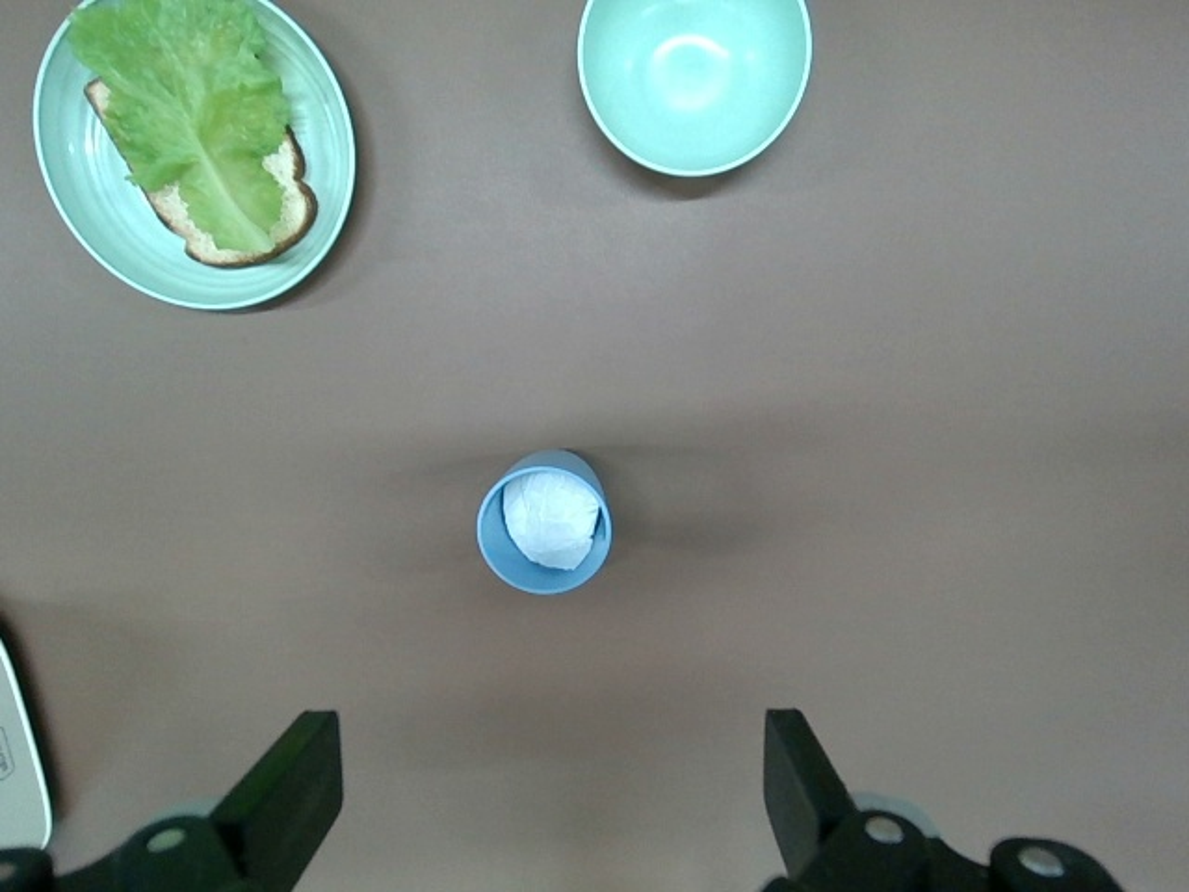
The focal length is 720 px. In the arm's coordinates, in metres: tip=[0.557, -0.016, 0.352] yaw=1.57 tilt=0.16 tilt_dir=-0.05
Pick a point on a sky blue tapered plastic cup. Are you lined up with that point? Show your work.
Sky blue tapered plastic cup: pixel (506, 558)
Going straight down, the gripper lands at: (589, 418)
Gap right in the image ~ -0.052 m
Gap up in the image ~ -0.073 m
Image right, in the arm's axes = (cos(yaw), sin(yaw)) = (cos(1.57), sin(1.57)) = (0.001, 1.000)
Image up, in the arm's axes = (-sin(yaw), cos(yaw)) = (-1.000, 0.001)
Move = gap right * image right + gap up * image up = -0.052 * (0.001, 1.000) + (-0.073) * (-1.000, 0.001) = (0.073, -0.052) m
Goal = tip + move = (0.557, -0.016) + (0.073, -0.052) = (0.630, -0.068) m
Distance to move = sqrt(0.073**2 + (-0.052)**2) = 0.090 m
Lined up (within 0.02 m)? 0.090 >= 0.02, so no
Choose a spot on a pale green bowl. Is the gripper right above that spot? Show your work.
Pale green bowl: pixel (692, 82)
Going straight down, the gripper lands at: (589, 418)
Gap right in the image ~ 0.071 m
Gap up in the image ~ 0.217 m
Image right, in the arm's axes = (cos(yaw), sin(yaw)) = (cos(1.57), sin(1.57)) = (0.001, 1.000)
Image up, in the arm's axes = (-sin(yaw), cos(yaw)) = (-1.000, 0.001)
Move = gap right * image right + gap up * image up = 0.071 * (0.001, 1.000) + 0.217 * (-1.000, 0.001) = (-0.217, 0.071) m
Goal = tip + move = (0.557, -0.016) + (-0.217, 0.071) = (0.340, 0.055) m
Distance to move = sqrt((-0.217)**2 + 0.071**2) = 0.228 m
Lined up (within 0.02 m)? 0.228 >= 0.02, so no
